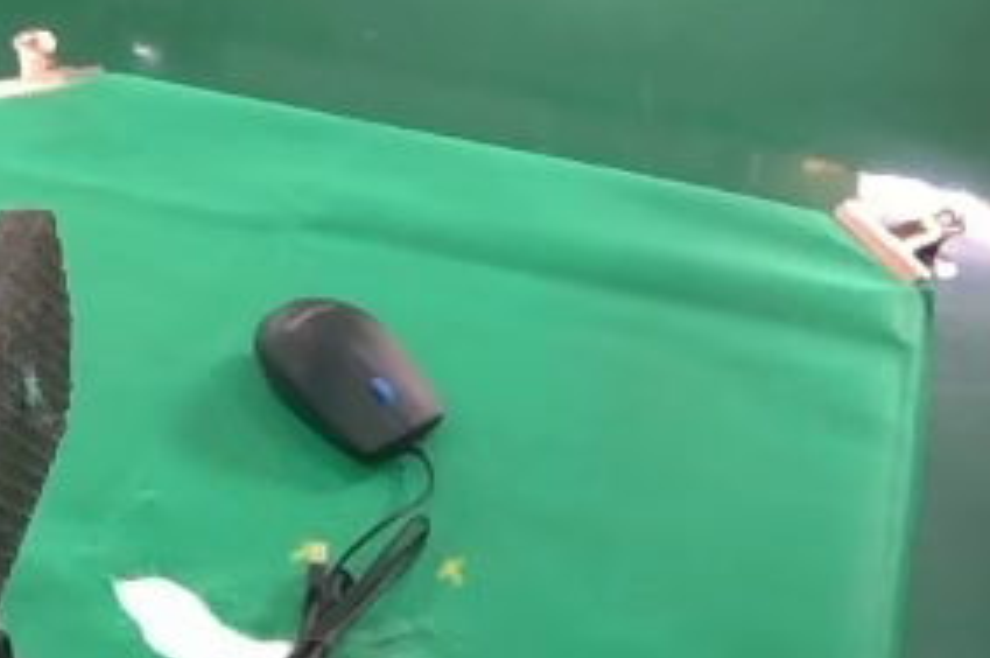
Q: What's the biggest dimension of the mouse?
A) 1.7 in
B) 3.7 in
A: B
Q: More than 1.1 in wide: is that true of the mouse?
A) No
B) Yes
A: B
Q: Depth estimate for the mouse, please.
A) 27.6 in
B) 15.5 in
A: A
